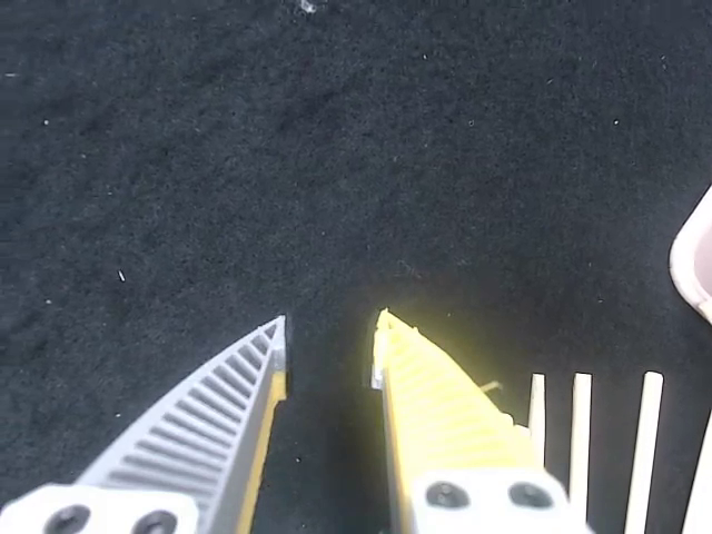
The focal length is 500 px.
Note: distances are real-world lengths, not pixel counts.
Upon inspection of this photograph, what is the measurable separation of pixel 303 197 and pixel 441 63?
0.246 ft

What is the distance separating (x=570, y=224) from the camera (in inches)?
7.49

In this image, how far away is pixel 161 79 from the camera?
6.87 inches

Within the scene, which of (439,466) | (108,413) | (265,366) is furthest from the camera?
(108,413)

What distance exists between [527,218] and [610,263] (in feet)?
0.12

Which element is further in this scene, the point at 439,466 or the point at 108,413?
the point at 108,413

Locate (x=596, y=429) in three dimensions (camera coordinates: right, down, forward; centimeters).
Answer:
(9.0, 6.0, 17.9)

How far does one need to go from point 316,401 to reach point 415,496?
9.4cm

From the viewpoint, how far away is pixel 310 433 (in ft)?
0.54

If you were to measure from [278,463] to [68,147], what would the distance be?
123mm

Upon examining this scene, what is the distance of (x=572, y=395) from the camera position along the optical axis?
180 millimetres

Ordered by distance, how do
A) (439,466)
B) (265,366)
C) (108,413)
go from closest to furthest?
(439,466)
(265,366)
(108,413)

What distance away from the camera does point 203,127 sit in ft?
0.57

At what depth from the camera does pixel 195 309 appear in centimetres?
16.5

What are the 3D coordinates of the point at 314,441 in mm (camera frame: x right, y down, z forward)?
(-9, 59, 165)

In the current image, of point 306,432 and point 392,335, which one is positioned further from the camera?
point 306,432

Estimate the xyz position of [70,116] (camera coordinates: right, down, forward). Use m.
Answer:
(-0.090, -0.048, 0.168)

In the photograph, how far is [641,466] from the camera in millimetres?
180

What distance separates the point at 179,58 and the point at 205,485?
148 millimetres

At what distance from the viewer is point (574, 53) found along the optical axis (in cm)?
20.2

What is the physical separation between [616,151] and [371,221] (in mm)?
103

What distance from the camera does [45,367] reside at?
156 millimetres
